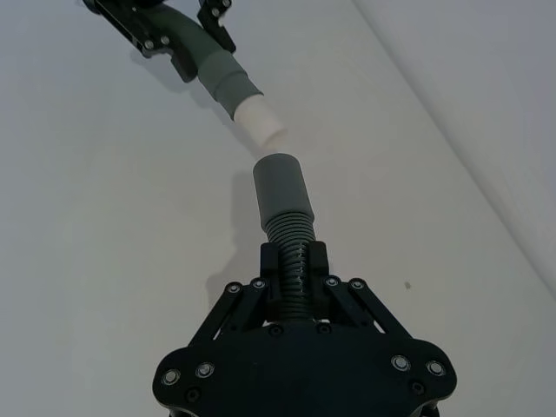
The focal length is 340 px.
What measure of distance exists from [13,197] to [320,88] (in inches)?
10.19

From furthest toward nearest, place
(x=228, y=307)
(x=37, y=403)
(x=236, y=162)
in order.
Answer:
(x=236, y=162)
(x=37, y=403)
(x=228, y=307)

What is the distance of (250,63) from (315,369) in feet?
0.92

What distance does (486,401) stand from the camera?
10.13 inches

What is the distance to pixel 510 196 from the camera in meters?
0.34

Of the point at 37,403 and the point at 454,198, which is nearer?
the point at 37,403

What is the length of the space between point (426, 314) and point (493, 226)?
0.13m

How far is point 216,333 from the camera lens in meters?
0.13

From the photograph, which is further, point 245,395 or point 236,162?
point 236,162

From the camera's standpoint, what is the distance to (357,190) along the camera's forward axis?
299mm

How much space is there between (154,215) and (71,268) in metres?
0.06

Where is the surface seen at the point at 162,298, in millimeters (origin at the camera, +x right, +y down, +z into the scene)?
(-74, 56, 213)

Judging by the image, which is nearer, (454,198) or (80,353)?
(80,353)

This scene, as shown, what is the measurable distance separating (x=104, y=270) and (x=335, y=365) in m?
0.16

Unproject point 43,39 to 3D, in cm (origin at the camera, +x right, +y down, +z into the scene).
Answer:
(-17.1, -12.2, 24.5)

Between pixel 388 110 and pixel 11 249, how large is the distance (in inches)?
12.84

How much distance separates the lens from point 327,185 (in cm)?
29.2

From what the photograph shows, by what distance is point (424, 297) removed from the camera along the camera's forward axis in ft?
0.93

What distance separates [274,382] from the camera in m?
0.10

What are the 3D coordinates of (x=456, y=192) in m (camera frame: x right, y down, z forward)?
(0.172, -0.016, 0.330)

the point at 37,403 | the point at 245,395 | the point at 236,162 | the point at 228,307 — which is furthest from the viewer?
the point at 236,162

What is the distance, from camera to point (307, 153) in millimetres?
297

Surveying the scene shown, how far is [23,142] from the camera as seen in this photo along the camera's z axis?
21.9 centimetres
